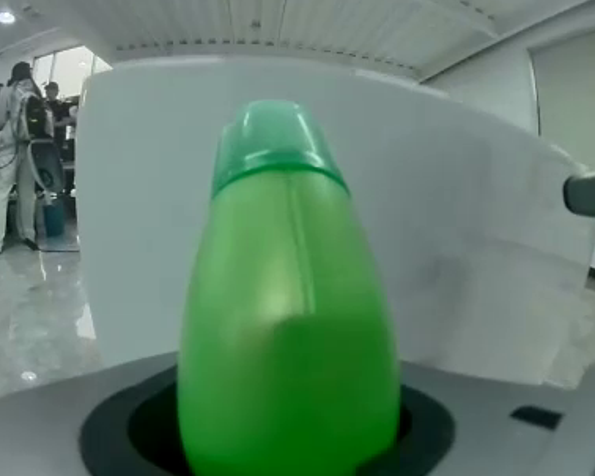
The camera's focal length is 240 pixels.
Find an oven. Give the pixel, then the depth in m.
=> I can't answer that: there isn't an oven in the photo.
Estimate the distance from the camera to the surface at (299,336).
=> Estimated at 0.07 m.
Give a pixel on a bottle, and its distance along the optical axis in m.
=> (291,345), 0.07 m
